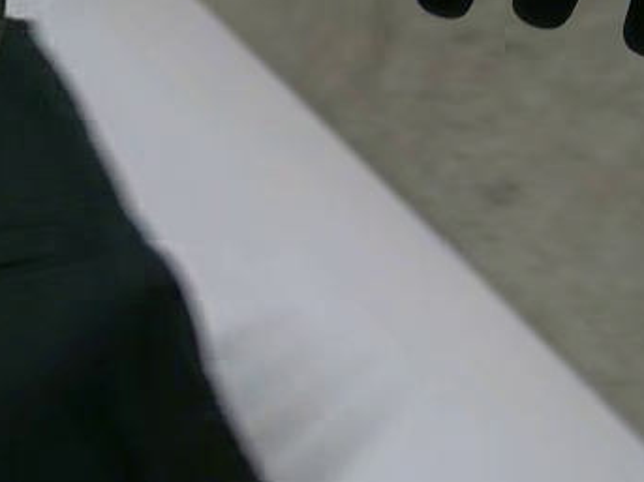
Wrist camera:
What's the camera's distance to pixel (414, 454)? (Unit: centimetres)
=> 41.2 cm
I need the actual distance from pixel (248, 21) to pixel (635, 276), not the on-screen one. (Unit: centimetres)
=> 43.2 cm
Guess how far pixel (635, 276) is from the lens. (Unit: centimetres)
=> 61.6 cm
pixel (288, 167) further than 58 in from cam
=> no
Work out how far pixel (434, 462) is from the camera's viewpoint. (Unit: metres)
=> 0.420 m
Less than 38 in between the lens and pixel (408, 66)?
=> yes
